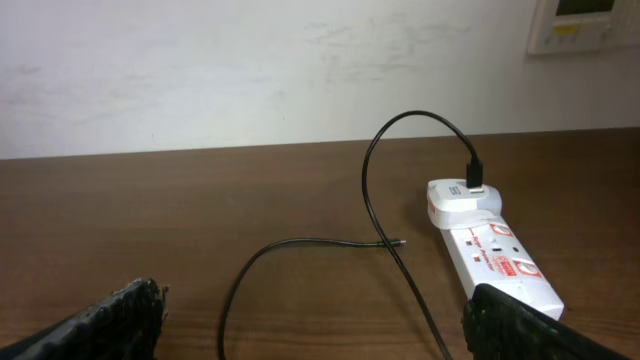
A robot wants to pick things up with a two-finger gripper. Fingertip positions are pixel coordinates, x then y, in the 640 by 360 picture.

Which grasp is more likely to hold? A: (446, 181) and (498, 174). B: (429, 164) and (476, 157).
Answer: A

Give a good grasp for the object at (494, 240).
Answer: [[448, 177], [495, 174]]

